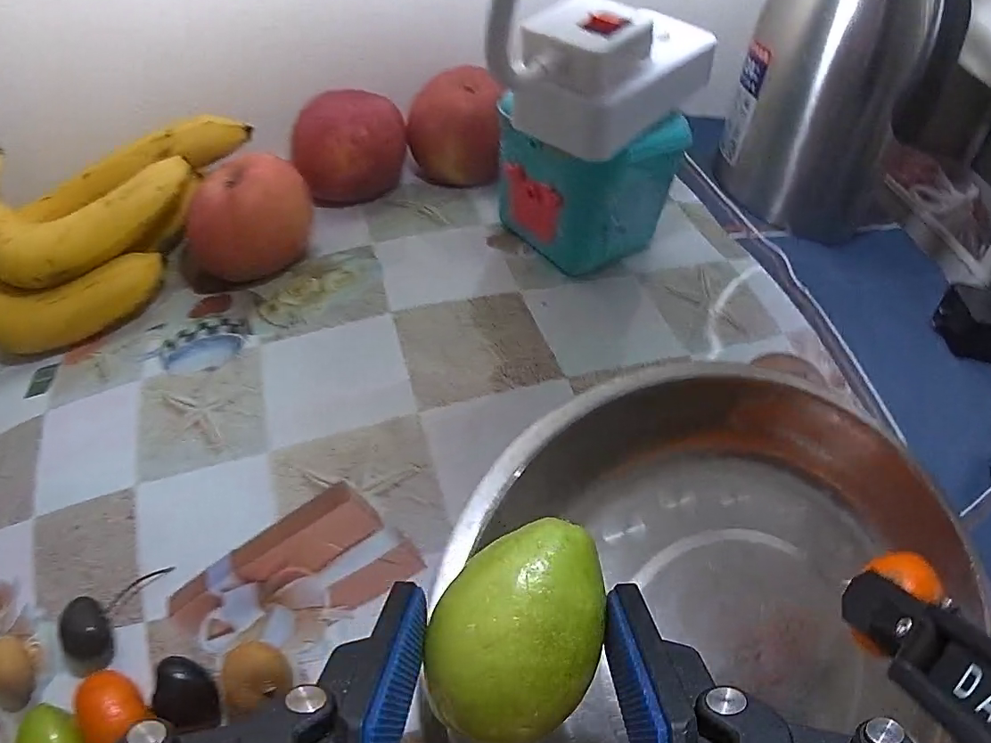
Is the green fruit seen at (516, 631) small enough across to fit a 0.7 inches opening?
=> Nope.
Say the depth of the teal box. Round it.
=> About 10 inches.
distance from camera to the green fruit seen at (516, 631)? Round it.
=> About 4 inches.
